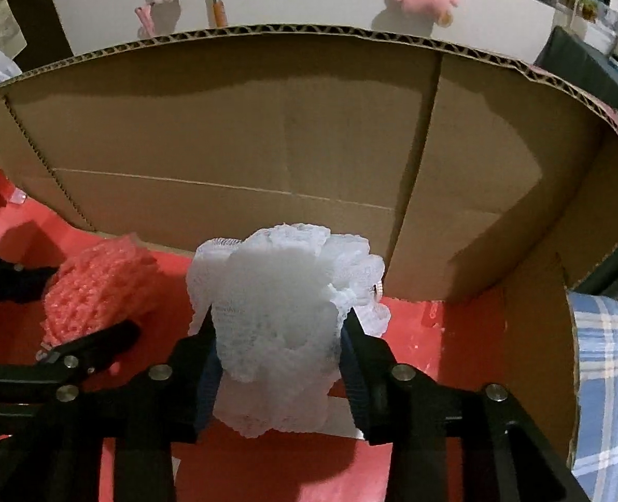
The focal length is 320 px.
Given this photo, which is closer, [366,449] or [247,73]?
[247,73]

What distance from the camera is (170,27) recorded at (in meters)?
0.835

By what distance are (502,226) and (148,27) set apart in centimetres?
116.7

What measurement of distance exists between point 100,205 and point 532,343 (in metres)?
0.248

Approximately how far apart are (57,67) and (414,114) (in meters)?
0.139

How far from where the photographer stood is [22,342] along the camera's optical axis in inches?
6.08

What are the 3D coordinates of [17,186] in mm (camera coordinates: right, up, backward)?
(-231, 47, -173)

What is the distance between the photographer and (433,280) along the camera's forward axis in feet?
0.523

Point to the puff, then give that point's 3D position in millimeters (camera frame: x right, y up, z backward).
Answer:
(280, 293), at (-10, -15, -112)

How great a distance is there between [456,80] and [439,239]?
7.3cm

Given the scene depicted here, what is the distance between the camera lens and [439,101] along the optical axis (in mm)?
82

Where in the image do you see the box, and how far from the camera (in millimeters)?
(254, 148), 114 millimeters

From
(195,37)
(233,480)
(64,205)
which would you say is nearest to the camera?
(195,37)

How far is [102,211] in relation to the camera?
178 millimetres

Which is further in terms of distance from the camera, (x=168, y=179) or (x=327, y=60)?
(x=168, y=179)

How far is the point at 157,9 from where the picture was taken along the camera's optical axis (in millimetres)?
767

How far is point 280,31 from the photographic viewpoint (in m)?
0.070

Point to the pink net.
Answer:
[98,283]

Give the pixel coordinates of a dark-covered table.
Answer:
(616,80)

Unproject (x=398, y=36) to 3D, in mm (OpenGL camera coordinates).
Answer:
(25, 55, -67)

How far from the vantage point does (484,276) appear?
0.147 metres

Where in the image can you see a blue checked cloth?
(616,365)
